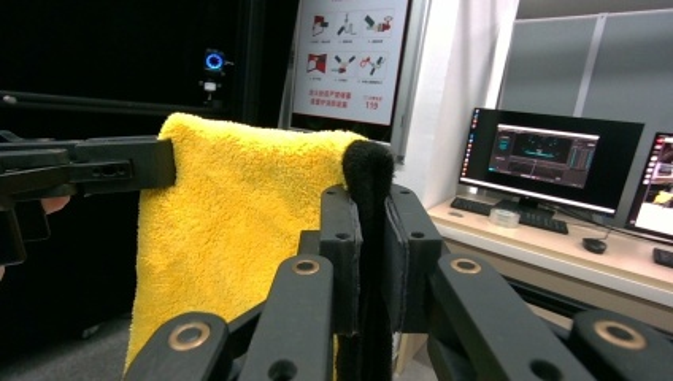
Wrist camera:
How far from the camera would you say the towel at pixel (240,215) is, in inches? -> Approx. 6.7in
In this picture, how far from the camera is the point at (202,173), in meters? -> Approx. 0.174m
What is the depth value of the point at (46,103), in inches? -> Approx. 37.7in
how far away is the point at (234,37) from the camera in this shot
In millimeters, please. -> Approx. 1423mm
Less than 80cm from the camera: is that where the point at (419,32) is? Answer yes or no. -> No
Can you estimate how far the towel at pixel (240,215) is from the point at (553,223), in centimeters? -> Approx. 145.0cm
